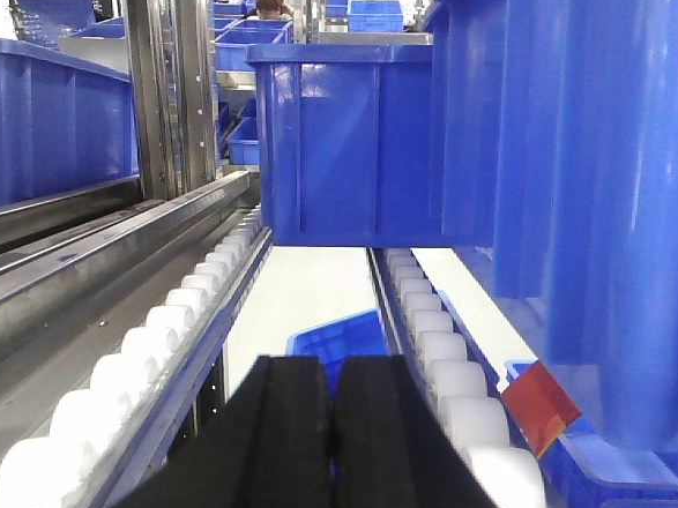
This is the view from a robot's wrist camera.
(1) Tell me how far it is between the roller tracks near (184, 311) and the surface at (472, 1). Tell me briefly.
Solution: Best guess: 10.3 inches.
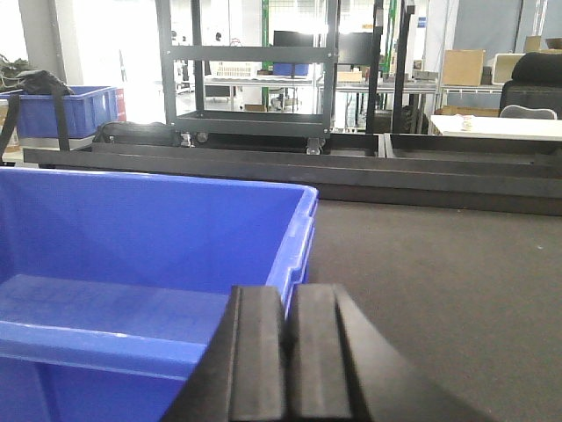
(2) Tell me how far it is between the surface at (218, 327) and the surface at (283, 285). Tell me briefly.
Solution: Best guess: 8.7 inches.
